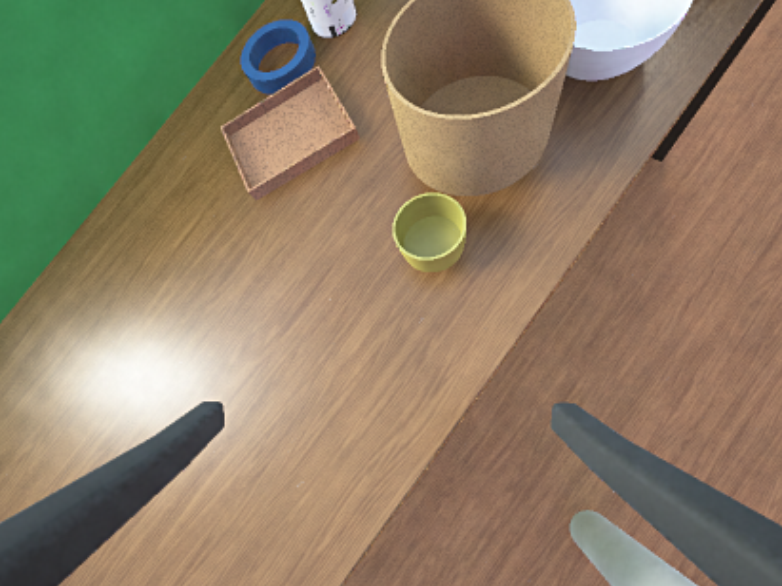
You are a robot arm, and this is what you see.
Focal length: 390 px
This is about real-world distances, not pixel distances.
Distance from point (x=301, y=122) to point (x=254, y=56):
14.1 cm
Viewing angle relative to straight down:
22°
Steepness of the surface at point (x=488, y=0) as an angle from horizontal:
90°
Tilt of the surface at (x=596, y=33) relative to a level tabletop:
0°
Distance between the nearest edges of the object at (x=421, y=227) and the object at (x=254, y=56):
27.9 cm
